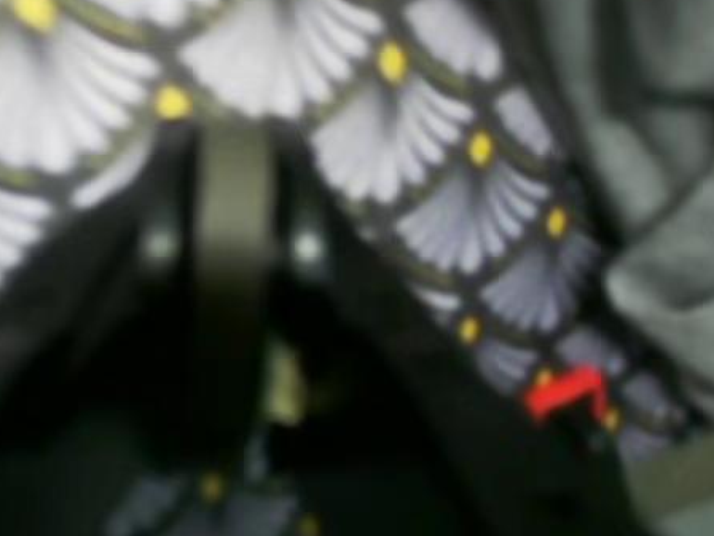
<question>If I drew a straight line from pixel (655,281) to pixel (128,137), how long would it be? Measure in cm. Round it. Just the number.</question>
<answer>10</answer>
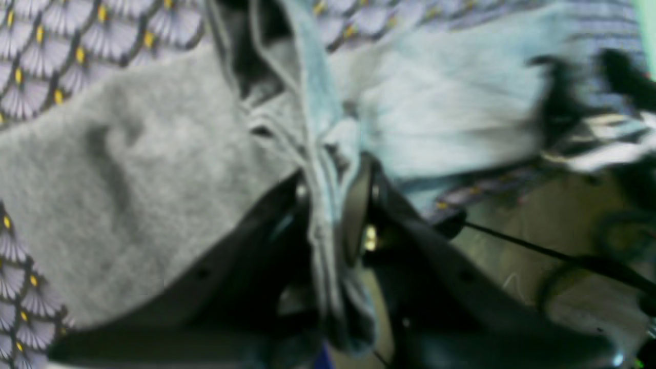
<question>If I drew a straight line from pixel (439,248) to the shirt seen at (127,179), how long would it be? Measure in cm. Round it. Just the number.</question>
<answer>18</answer>
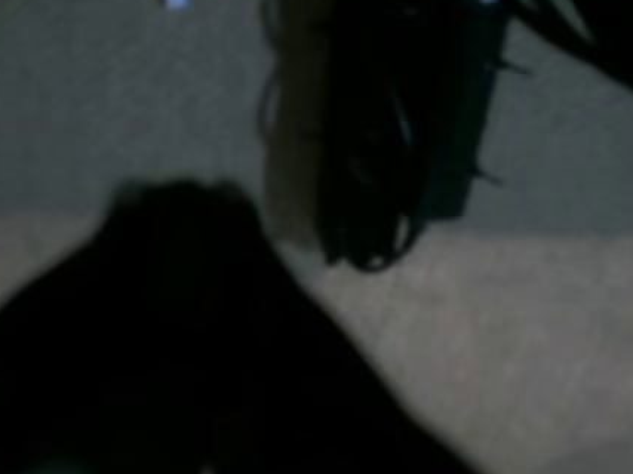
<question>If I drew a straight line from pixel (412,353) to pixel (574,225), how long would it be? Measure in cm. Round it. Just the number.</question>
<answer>21</answer>
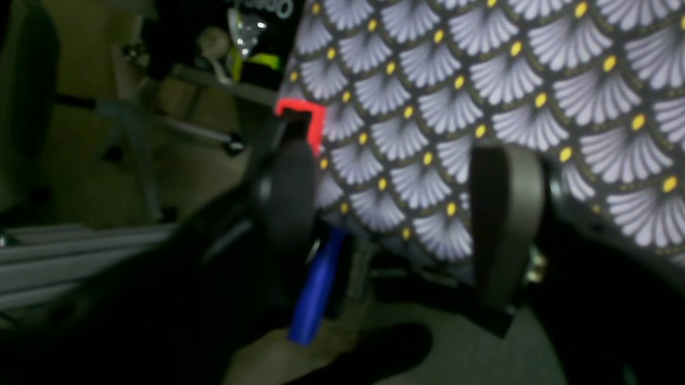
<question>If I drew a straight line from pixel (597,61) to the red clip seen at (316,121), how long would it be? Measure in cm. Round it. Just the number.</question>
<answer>14</answer>
